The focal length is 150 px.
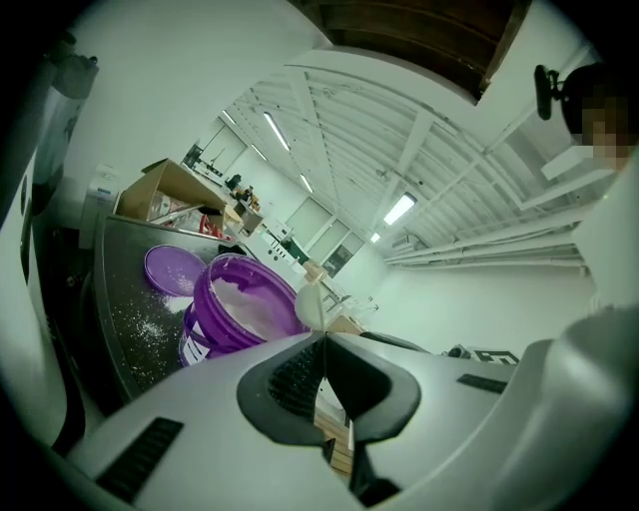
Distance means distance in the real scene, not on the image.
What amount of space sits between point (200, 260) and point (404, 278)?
13.613ft

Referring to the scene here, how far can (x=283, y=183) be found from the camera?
4547 millimetres

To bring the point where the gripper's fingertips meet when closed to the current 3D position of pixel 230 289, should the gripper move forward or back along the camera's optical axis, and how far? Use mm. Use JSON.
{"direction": "forward", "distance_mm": 120}

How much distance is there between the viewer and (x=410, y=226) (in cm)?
279.3

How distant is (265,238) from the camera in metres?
3.253

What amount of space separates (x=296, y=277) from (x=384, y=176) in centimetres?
236.4

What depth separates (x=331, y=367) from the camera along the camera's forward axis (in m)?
0.091

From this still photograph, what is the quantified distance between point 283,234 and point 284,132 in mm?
3200

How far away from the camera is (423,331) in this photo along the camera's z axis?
1.630 metres

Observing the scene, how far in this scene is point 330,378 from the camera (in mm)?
90

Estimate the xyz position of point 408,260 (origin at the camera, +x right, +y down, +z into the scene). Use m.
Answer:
(2.167, 0.092, 3.435)

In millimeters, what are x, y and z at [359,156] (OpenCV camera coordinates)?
(643, -1684, 2197)

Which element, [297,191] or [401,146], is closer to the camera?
[401,146]

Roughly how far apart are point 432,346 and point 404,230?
249.5 centimetres

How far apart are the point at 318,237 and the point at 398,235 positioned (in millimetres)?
2404

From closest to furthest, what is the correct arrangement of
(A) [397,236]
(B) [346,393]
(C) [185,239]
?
(B) [346,393] → (C) [185,239] → (A) [397,236]

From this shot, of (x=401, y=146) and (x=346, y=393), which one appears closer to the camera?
(x=346, y=393)

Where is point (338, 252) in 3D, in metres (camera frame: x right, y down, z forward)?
(0.568, -0.169, 4.795)

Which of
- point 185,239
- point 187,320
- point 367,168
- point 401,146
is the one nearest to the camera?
point 187,320

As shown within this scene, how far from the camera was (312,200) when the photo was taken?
4.796 m

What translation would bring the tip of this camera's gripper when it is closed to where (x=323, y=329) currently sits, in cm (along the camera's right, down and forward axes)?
(-0.6, 0.6, 0.6)

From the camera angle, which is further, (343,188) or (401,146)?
(343,188)

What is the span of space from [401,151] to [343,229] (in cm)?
332.7

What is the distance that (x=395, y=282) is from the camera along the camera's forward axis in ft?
12.979

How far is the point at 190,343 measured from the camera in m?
0.136

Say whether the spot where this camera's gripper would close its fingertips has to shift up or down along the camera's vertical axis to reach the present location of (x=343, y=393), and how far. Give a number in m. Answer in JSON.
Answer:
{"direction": "down", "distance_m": 0.033}

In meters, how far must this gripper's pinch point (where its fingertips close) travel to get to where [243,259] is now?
0.191
